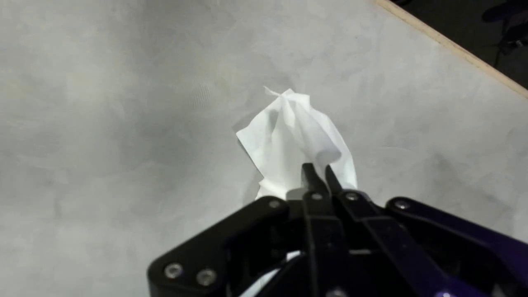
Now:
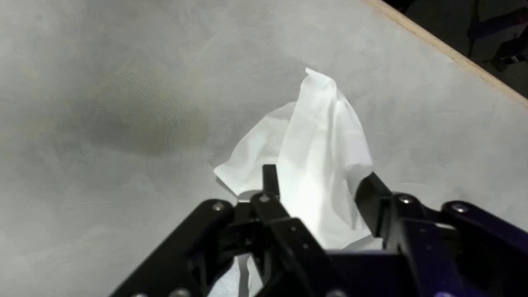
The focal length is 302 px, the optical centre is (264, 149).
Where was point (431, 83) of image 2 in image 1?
[417, 63]
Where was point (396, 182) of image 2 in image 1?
[380, 146]
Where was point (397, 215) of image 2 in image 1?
on the gripper
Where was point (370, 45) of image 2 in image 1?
[364, 30]
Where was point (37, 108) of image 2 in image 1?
[112, 74]
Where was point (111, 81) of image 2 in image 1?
[162, 56]
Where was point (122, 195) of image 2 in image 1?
[168, 139]
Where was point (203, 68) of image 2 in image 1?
[228, 48]
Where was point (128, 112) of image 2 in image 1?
[173, 79]
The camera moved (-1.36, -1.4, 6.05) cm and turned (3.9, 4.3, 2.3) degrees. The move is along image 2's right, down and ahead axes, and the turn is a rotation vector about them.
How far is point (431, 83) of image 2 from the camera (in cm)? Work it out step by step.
In image 1: (417, 63)
Lens distortion: small
Corrected for the turn = (417, 63) rotated by (-3.9, -4.3, -2.3) degrees = (384, 82)
Disparity in x = 384 - 431 = -47 px
Pixels from centre = 384 - 264 = 120 px
Depth = (focal length × move right - pixels from centre × move ahead) / disparity = (302 × (-1.36) - 120 × 6.05) / (-47) = (-410.72 - 726) / (-47) = -1136.72 / (-47) = 24.2 cm
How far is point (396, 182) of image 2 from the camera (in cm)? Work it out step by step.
In image 1: (380, 146)
Lens distortion: small
Corrected for the turn = (380, 146) rotated by (-3.9, -4.3, -2.3) degrees = (355, 162)
Disparity in x = 355 - 396 = -41 px
Pixels from centre = 355 - 264 = 91 px
Depth = (focal length × move right - pixels from centre × move ahead) / disparity = (302 × (-1.36) - 91 × 6.05) / (-41) = (-410.72 - 550.55) / (-41) = -961.27 / (-41) = 23.4 cm
